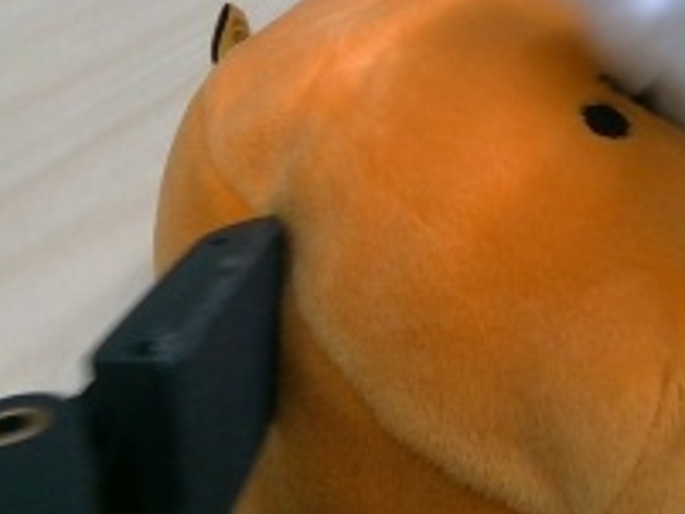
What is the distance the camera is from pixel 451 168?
81mm

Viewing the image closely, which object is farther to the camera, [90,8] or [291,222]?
[90,8]

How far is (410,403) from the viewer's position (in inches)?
3.02

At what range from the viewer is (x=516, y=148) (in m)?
0.079

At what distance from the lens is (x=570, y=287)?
77 mm

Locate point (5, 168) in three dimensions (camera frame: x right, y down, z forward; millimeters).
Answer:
(-94, -26, 226)

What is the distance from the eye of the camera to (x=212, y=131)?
101 millimetres

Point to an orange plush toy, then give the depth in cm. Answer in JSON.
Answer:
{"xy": [495, 301], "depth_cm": 7.6}

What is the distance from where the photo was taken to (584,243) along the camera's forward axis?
7.5 cm

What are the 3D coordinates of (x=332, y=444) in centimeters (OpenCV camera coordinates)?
(-0.1, 2.1, 8.5)

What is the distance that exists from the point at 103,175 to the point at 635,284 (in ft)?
0.595

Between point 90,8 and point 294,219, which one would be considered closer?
point 294,219

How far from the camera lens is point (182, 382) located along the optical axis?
0.067m

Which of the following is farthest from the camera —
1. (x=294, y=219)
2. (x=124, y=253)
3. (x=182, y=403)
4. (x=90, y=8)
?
(x=90, y=8)

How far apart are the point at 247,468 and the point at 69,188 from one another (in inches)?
6.22

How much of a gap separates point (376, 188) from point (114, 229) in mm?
144

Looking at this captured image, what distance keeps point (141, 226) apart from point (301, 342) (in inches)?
5.37

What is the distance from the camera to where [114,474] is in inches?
2.74
